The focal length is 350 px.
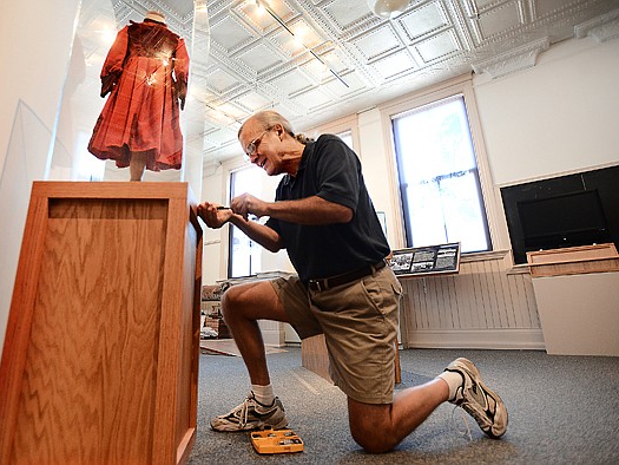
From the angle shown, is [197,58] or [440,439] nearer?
[440,439]

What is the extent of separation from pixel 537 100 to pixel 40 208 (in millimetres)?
4750

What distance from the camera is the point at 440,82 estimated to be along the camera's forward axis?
4.62m

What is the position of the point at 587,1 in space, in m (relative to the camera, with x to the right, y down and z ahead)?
(2.74, -2.27, 3.46)

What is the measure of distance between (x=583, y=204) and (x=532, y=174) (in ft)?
1.95

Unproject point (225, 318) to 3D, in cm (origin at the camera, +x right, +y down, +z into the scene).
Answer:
(-34, 35, 139)

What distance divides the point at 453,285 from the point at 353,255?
3.25 meters

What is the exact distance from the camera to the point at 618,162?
11.3 ft

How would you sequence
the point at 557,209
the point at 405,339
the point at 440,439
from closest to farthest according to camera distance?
1. the point at 440,439
2. the point at 557,209
3. the point at 405,339

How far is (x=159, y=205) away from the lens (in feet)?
2.96

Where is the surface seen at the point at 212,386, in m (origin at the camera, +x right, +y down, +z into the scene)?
(-0.58, 0.92, 2.07)

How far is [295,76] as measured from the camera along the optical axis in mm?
4506

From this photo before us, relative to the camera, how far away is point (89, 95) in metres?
1.51

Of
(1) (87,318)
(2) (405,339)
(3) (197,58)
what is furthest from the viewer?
(2) (405,339)

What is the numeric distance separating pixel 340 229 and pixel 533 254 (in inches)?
114

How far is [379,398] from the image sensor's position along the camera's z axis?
1.04m

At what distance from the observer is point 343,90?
4785mm

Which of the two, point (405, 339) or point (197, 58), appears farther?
point (405, 339)

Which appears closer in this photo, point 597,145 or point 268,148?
point 268,148

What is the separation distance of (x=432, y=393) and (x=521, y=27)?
423 cm

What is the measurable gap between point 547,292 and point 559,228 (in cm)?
77

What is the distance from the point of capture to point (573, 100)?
12.5 ft

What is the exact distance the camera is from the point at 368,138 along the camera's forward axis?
200 inches
